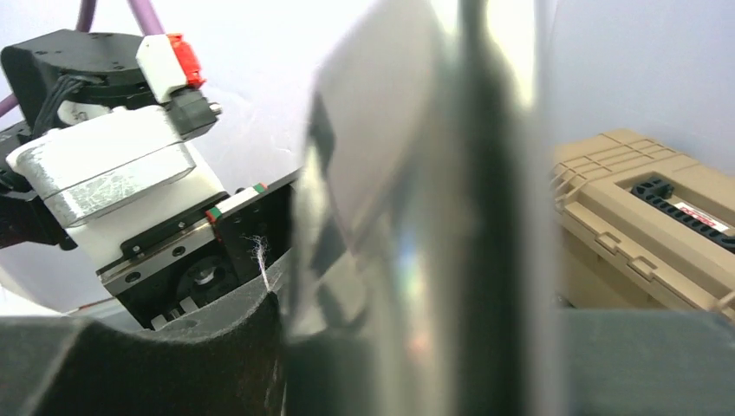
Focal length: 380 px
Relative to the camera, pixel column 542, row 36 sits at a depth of 73.9 cm.
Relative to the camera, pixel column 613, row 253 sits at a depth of 46.9 cm.
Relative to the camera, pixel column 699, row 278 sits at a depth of 39.8 cm.
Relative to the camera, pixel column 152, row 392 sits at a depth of 5.2 cm.
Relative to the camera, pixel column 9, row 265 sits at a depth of 58.5 cm.
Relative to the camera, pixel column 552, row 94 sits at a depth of 78.3 cm.
